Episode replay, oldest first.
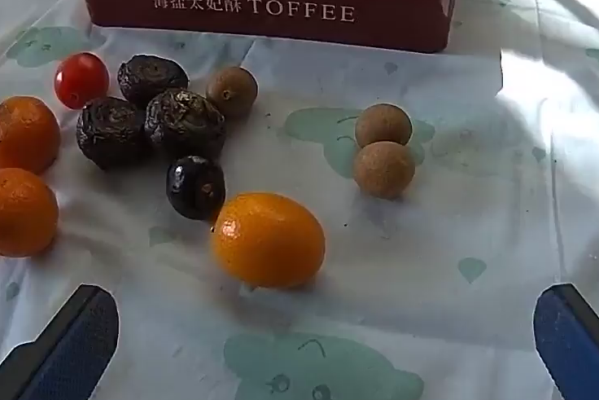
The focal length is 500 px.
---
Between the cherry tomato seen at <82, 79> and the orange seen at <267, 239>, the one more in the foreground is the orange.
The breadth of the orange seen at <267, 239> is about 0.042 m.
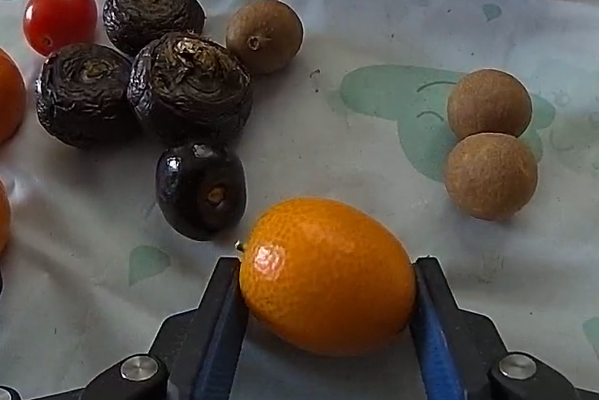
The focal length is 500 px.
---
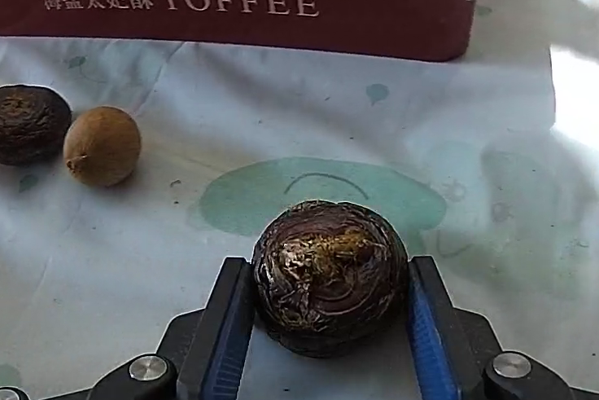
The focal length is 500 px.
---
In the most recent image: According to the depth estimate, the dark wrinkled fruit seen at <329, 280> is 0.105 m from the camera.
